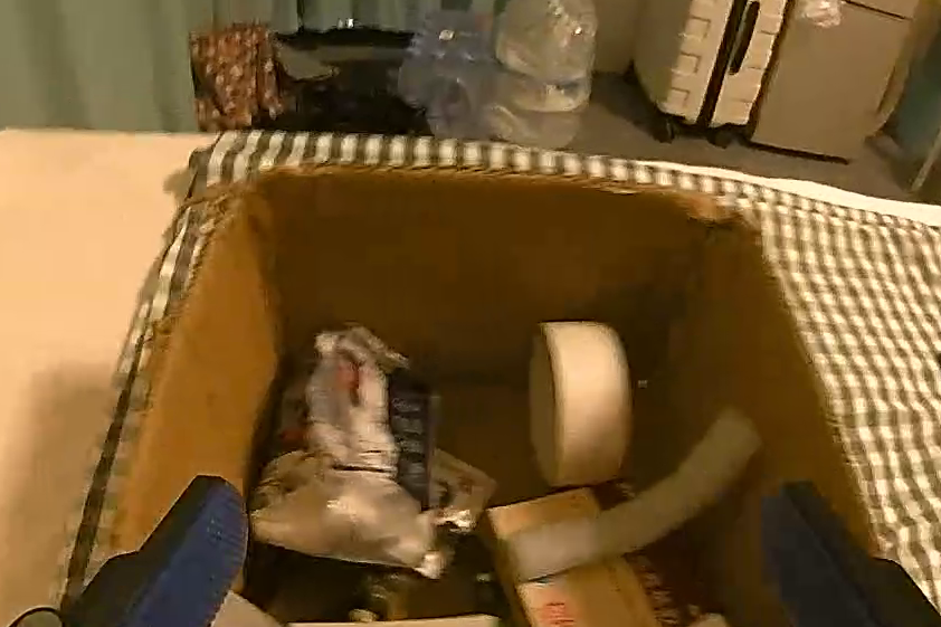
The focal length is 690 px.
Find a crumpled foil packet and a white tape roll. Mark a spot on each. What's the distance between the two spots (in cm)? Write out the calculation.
Crumpled foil packet: pixel (351, 471), depth: about 25.9 cm
White tape roll: pixel (580, 400), depth: about 29.4 cm
Offset across the image: about 9.6 cm
Depth offset = 29.4 - 25.9 = 3.5 cm
Total distance = sqrt(offset across the image^2 + depth offset^2) = sqrt(9.6^2 + 3.5^2) = 10.2 cm
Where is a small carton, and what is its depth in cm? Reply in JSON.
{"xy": [586, 610], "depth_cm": 26.0}
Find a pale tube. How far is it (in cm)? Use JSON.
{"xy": [675, 499], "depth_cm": 27.4}
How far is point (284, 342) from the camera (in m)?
0.325
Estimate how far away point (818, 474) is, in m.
0.222
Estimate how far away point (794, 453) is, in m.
0.239
